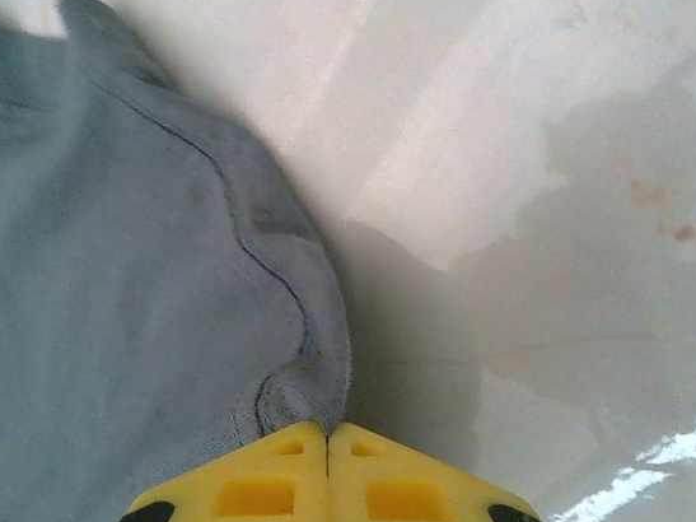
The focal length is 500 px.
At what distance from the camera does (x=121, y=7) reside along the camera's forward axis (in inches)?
6.02

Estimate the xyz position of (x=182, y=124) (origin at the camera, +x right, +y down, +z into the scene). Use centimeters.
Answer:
(-4.7, -3.9, 14.1)

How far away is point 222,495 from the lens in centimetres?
6.7

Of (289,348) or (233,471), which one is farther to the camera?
(289,348)

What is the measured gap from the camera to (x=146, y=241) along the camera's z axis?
6.13 inches

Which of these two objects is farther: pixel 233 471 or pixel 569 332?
pixel 569 332

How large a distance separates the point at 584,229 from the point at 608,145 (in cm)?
1.8

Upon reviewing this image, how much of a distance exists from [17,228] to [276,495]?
16.3 cm

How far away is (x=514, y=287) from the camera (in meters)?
0.12

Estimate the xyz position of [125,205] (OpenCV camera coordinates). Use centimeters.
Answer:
(-7.2, -1.8, 15.8)

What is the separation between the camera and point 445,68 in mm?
116

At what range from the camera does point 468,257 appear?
121 mm

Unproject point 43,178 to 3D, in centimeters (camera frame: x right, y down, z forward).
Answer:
(-10.5, -2.8, 16.7)

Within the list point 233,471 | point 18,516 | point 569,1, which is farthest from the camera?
point 18,516

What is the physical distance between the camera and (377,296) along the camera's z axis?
0.13 metres

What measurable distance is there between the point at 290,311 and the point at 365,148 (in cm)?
4.7

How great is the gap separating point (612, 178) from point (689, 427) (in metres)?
0.06

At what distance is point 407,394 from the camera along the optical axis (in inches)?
5.31

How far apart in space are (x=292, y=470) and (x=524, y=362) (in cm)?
7.0

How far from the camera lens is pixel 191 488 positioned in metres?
0.07

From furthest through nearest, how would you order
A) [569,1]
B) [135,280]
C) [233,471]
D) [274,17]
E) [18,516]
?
[18,516] > [135,280] > [274,17] > [569,1] > [233,471]

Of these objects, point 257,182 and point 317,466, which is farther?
point 257,182

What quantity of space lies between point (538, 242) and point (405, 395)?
0.05m
